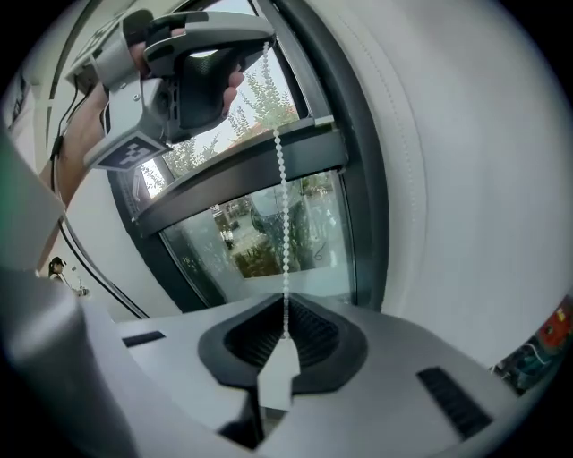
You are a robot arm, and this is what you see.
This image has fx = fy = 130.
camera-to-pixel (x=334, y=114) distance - 0.181 meters
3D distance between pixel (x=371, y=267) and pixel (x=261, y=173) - 0.291 meters
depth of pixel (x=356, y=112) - 0.146 meters
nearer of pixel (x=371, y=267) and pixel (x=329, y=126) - pixel (x=329, y=126)
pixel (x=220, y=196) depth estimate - 0.281 meters
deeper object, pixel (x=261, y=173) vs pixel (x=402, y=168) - pixel (x=261, y=173)
